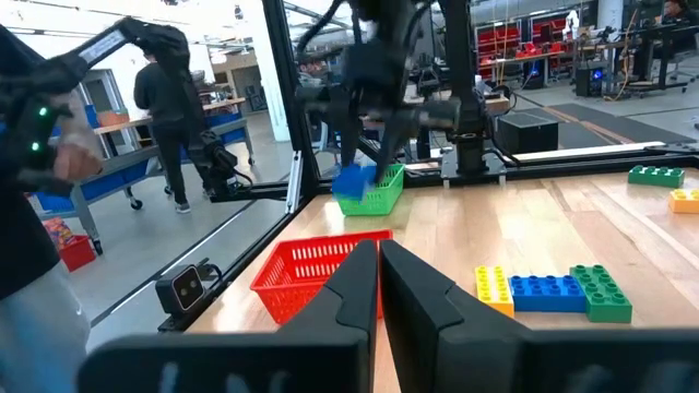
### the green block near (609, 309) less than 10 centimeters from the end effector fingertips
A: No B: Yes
A: No

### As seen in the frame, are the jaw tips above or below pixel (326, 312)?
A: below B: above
B: above

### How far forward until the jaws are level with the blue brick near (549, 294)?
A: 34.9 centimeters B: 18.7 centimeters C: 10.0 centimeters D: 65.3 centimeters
B: 18.7 centimeters

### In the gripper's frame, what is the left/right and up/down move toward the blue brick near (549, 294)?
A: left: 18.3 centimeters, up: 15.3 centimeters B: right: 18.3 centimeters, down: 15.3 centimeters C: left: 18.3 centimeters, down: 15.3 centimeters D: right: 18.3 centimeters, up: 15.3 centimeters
B: right: 18.3 centimeters, down: 15.3 centimeters

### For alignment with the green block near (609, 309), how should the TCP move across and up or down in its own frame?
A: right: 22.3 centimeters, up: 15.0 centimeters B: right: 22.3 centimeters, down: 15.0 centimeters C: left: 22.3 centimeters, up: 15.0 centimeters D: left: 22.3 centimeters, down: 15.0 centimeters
B: right: 22.3 centimeters, down: 15.0 centimeters

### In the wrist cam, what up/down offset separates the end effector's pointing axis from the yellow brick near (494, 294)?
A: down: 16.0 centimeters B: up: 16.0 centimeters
A: down: 16.0 centimeters

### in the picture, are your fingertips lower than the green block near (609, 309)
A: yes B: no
B: no

